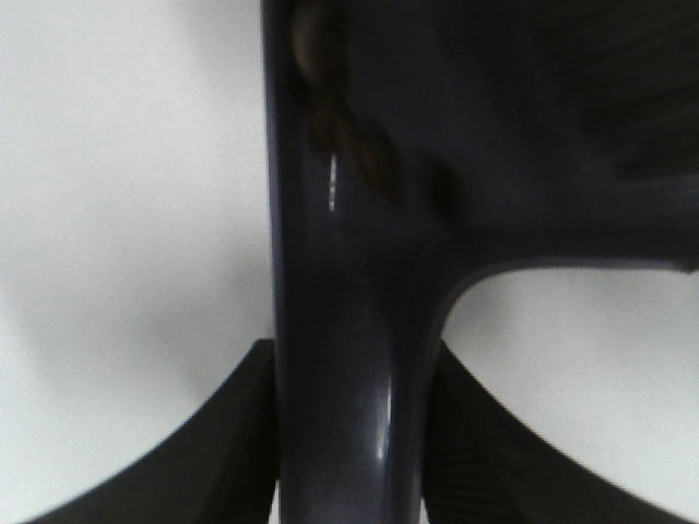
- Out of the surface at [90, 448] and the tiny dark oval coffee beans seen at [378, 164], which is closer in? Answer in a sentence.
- The tiny dark oval coffee beans seen at [378, 164] sits closer.
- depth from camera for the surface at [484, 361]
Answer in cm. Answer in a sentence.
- The camera is 12.9 cm from the surface at [484, 361].
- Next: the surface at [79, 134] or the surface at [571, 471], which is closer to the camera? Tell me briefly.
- Going with the surface at [571, 471].
